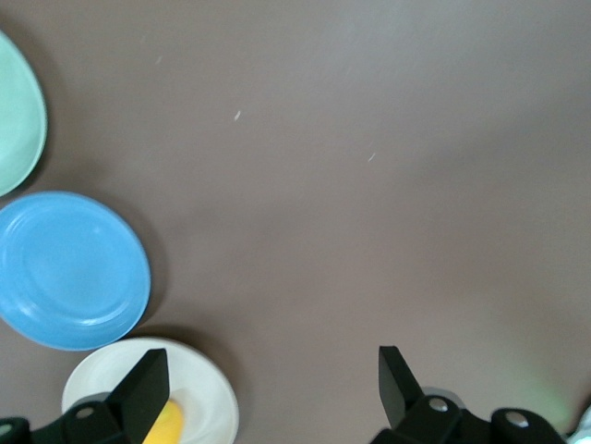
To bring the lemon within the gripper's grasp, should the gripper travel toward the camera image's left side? yes
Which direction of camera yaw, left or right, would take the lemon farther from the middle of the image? right
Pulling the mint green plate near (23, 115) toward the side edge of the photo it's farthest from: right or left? right
